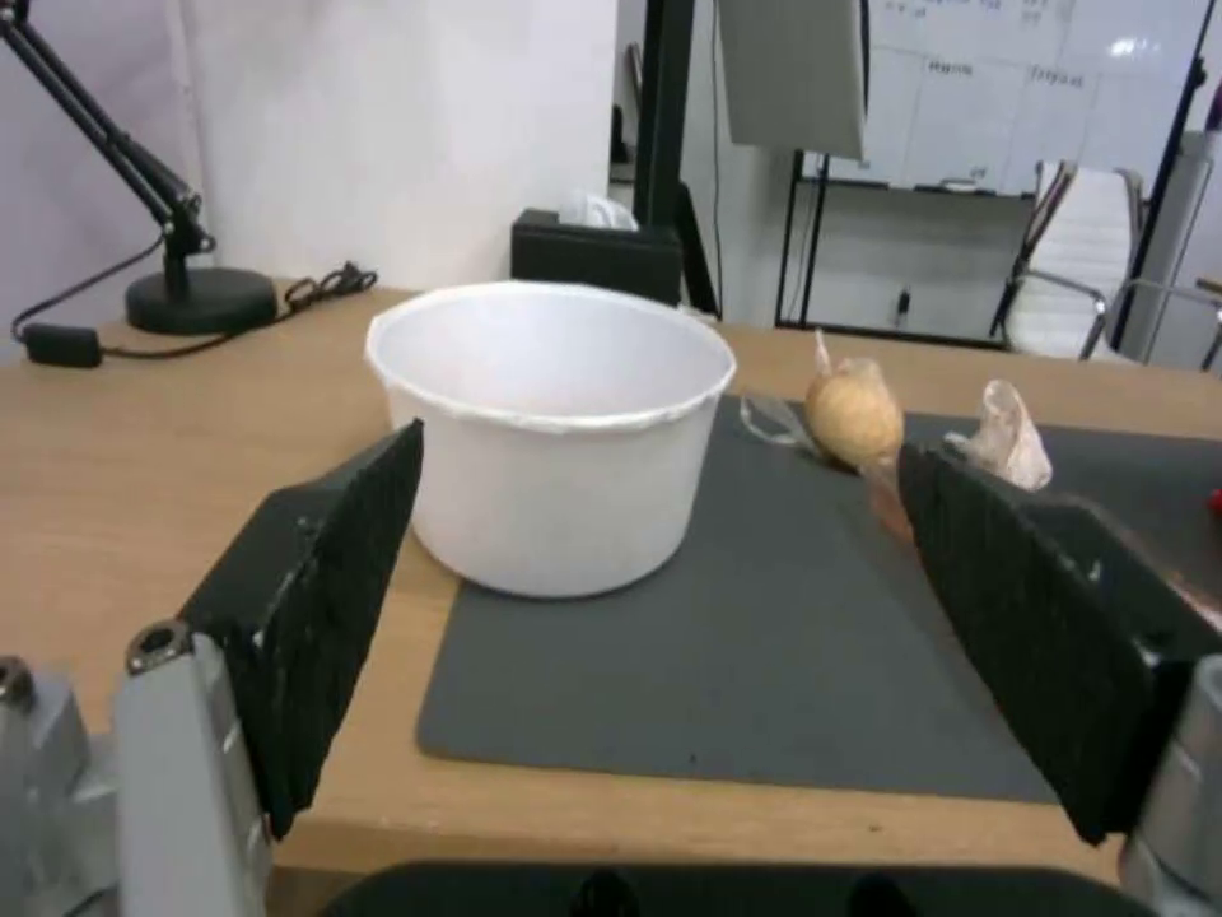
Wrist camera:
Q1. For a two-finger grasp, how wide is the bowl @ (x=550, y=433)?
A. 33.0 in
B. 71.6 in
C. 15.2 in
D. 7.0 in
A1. D

